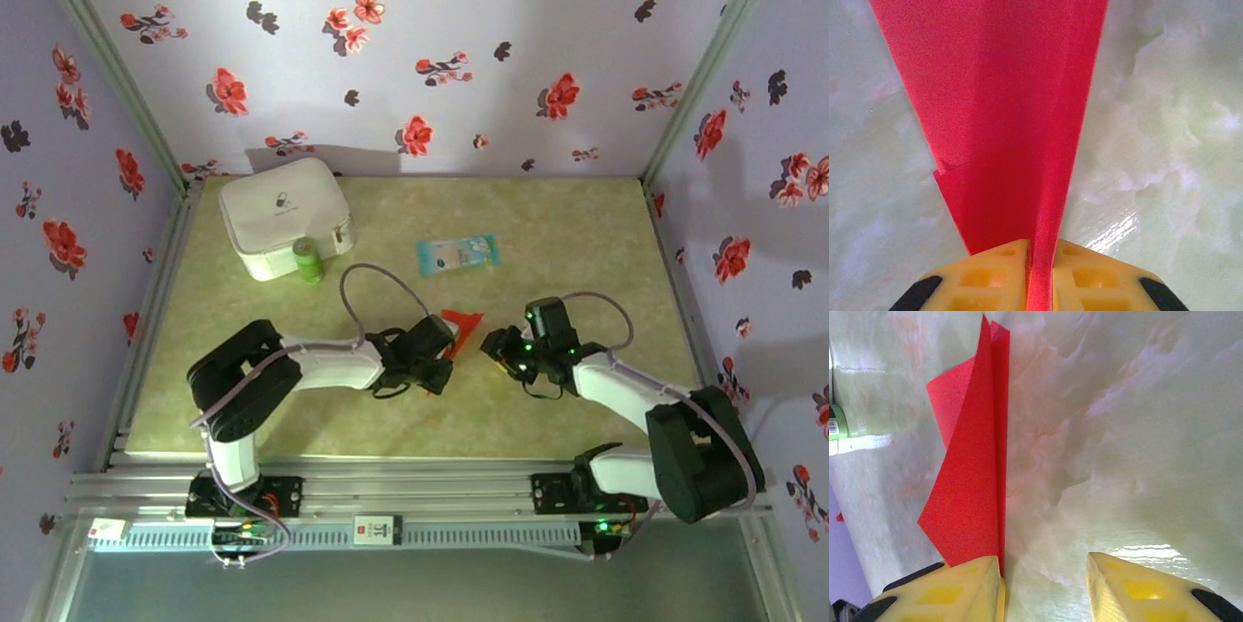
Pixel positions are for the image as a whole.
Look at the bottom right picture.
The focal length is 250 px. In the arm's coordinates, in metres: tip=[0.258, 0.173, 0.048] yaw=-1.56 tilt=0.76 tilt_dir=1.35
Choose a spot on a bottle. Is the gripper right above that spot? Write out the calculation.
Bottle: pixel (842, 422)
Spot straight below the gripper: (1094, 528)
Error right in the picture ≈ -0.403 m
Error up in the picture ≈ 0.032 m
Picture right, in the arm's axes = (cos(yaw), sin(yaw)) = (cos(-1.56), sin(-1.56)) = (0.011, -1.000)
Picture up, in the arm's axes = (-sin(yaw), cos(yaw)) = (1.000, 0.011)
Move = error right × picture right + error up × picture up = -0.403 × (0.011, -1.000) + 0.032 × (1.000, 0.011) = (0.028, 0.403) m
Target = tip + move = (0.258, 0.173) + (0.028, 0.403) = (0.286, 0.576) m
Distance to move = √(0.028² + 0.403²) = 0.404 m
Lined up (within 0.02 m)? 0.404 ≥ 0.02, so no
